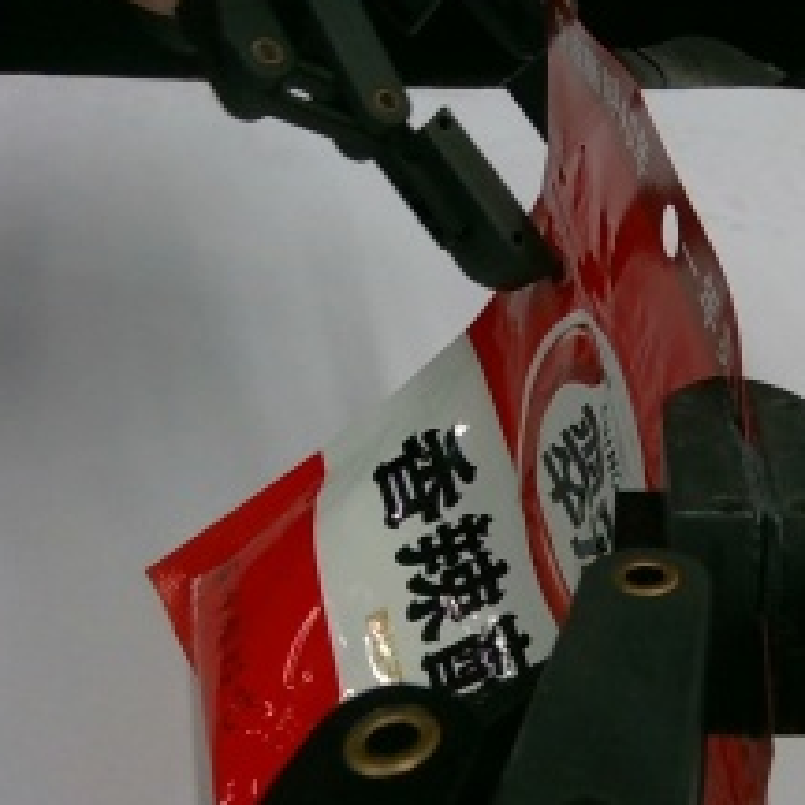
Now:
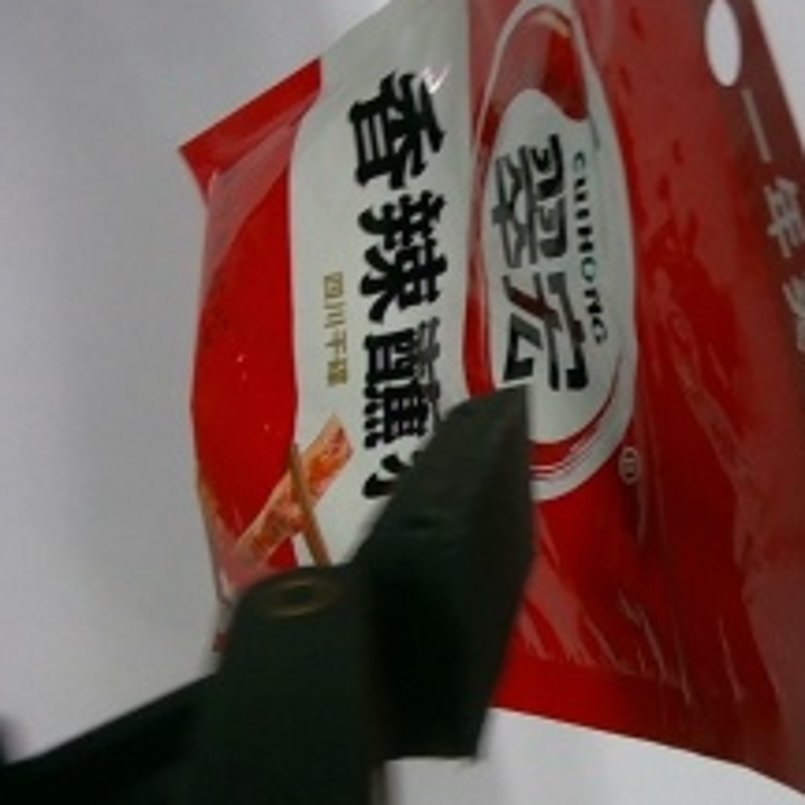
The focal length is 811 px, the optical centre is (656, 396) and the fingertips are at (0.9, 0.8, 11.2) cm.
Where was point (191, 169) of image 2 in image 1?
[165, 583]
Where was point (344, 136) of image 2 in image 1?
[370, 494]
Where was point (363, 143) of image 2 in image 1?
[391, 494]
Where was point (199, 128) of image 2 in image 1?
[175, 545]
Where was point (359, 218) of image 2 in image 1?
[396, 555]
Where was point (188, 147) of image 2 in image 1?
[162, 563]
